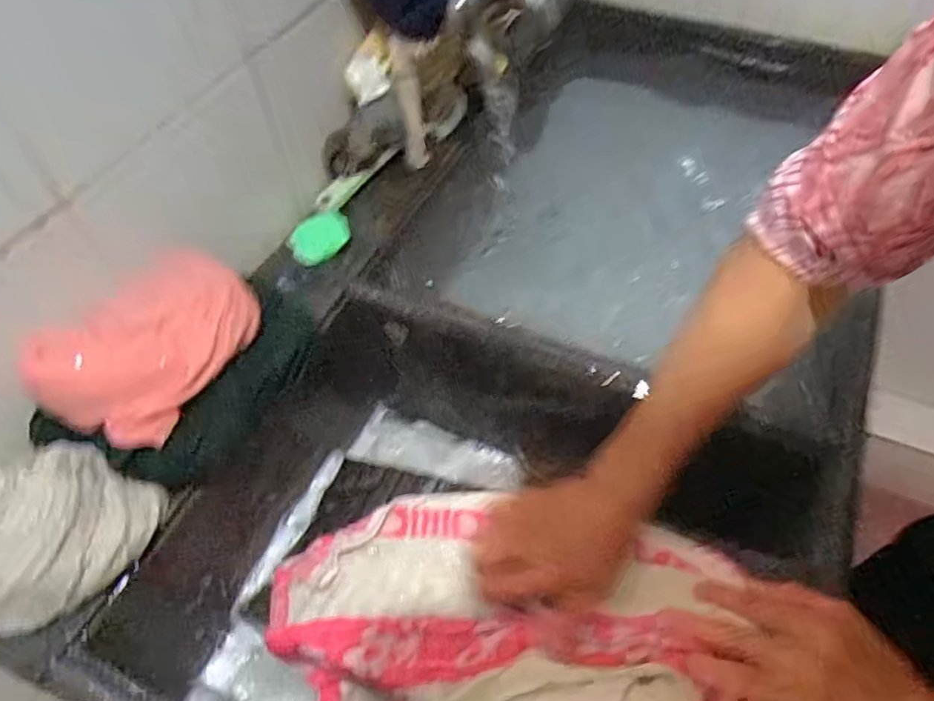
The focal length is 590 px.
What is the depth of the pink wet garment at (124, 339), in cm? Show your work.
Edge pixels: (210, 256), (65, 426)
Real size ≈ 15.7 cm
Apparent size = sqrt((210 - 65)^2 + (426 - 256)^2) = 223 px
Distance = focal length * real size / apparent size = 590 * 15.7 / 223 = 41.5 cm
